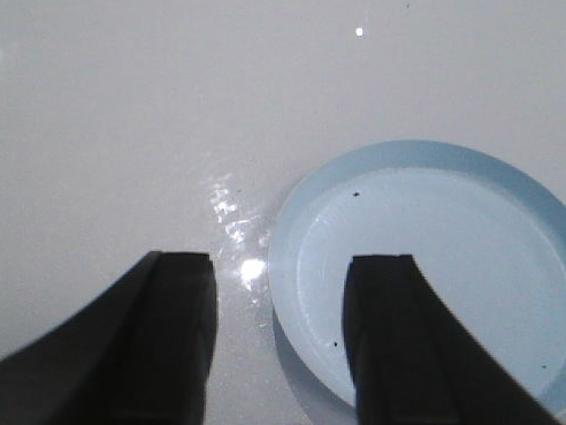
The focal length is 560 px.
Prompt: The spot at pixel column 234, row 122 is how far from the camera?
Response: 42.1 centimetres

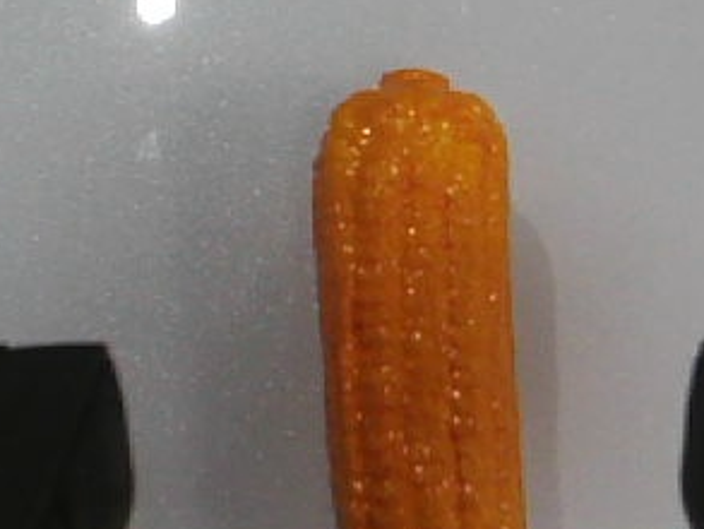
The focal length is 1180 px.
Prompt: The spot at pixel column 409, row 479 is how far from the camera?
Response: 24.9 centimetres

